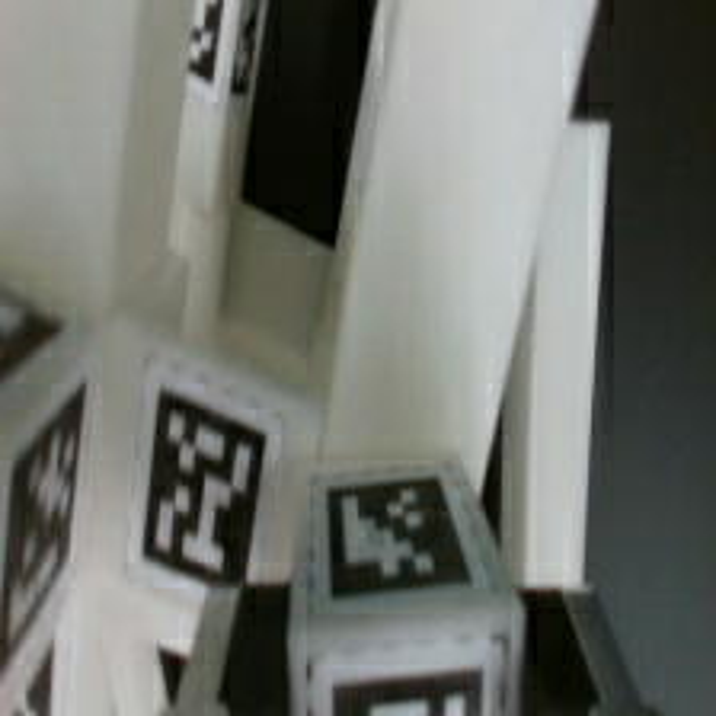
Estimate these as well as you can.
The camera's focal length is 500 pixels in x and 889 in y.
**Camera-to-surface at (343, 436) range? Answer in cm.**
9

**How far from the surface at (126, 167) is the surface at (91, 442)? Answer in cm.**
3

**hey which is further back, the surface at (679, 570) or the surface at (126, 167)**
surface at (679, 570)

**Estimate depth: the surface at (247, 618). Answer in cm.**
7

